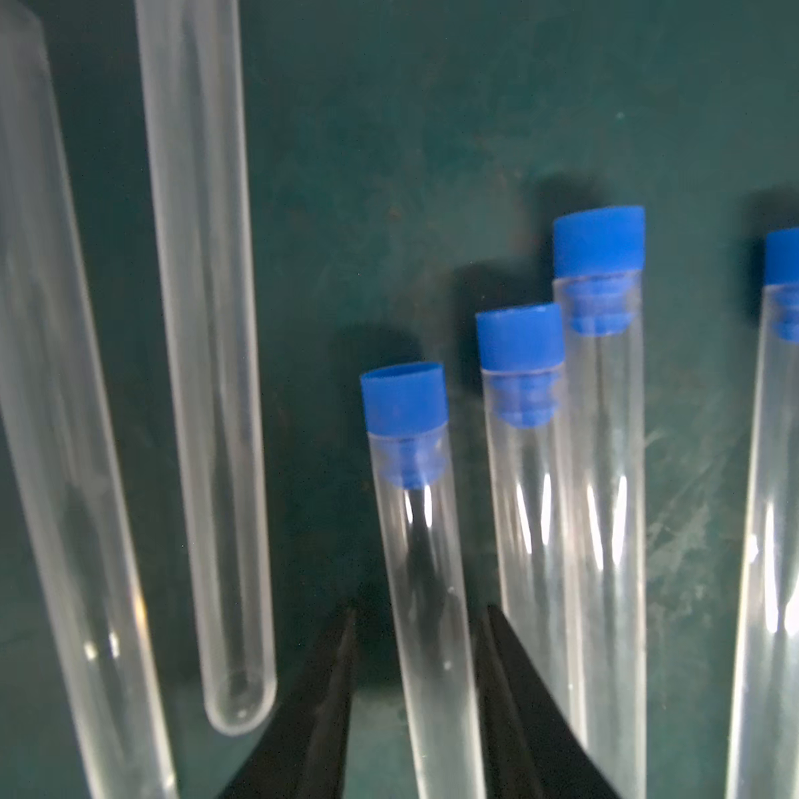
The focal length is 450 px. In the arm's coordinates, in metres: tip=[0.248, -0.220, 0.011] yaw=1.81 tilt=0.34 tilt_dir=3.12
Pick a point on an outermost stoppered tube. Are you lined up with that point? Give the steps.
Outermost stoppered tube: at (416, 527)
Spot straight below the gripper: (417, 642)
Offset right in the picture ≈ 0.000 m
Offset up in the picture ≈ 0.028 m
Picture right, in the arm's axes = (cos(yaw), sin(yaw)) = (cos(1.81), sin(1.81)) = (-0.237, 0.972)
Picture up, in the arm's axes = (-sin(yaw), cos(yaw)) = (-0.972, -0.237)
Move = offset right × picture right + offset up × picture up = 0.000 × (-0.237, 0.972) + 0.028 × (-0.972, -0.237) = (-0.027, -0.007) m
Target = tip + move = (0.248, -0.220) + (-0.027, -0.007) = (0.221, -0.227) m
Length of the move = √((-0.027)² + (-0.007)²) = 0.028 m
Lined up (within 0.02 m)? 0.028 ≥ 0.02, so no
